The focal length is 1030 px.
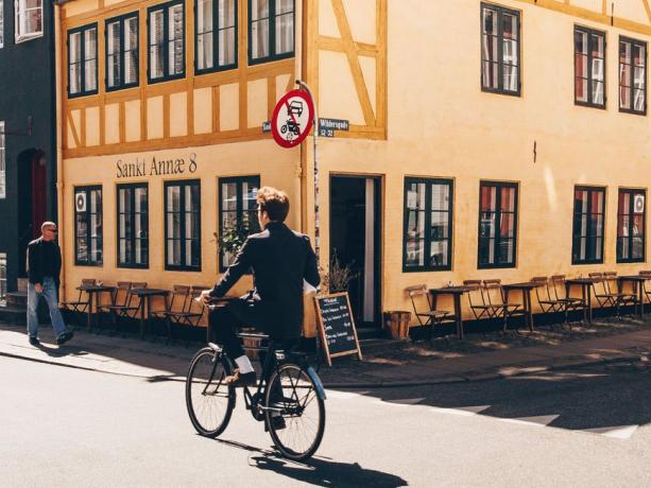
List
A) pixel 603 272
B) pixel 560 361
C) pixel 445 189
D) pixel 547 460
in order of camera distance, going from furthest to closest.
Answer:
1. pixel 603 272
2. pixel 445 189
3. pixel 560 361
4. pixel 547 460

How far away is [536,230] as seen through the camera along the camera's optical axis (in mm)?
16830

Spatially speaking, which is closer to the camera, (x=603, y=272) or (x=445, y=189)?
(x=445, y=189)

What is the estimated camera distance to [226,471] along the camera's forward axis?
272 inches

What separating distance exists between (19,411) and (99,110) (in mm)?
9186

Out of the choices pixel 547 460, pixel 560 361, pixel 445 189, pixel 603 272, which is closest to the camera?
pixel 547 460

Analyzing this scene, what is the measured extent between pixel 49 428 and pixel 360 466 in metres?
2.87

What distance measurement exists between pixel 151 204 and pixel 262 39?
369 cm

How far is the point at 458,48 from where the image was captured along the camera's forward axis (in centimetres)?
1526

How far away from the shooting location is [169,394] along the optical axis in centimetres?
1056

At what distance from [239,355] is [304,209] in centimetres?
583

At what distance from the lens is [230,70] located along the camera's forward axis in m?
14.8

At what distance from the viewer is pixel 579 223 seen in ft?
58.3

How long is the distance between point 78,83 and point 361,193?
21.1 ft

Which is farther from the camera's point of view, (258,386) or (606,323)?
(606,323)

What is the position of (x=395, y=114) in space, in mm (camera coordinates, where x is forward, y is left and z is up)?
(14371, -983, 1824)

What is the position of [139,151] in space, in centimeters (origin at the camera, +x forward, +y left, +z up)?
(1669, 299, 150)

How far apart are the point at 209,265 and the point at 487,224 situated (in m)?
4.38

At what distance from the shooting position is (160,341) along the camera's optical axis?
15388 millimetres

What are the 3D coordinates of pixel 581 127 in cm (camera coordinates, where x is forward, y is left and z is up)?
(1755, -441, 200)

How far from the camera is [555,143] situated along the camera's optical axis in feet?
55.9

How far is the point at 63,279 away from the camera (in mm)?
18429

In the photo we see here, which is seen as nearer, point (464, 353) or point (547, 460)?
point (547, 460)
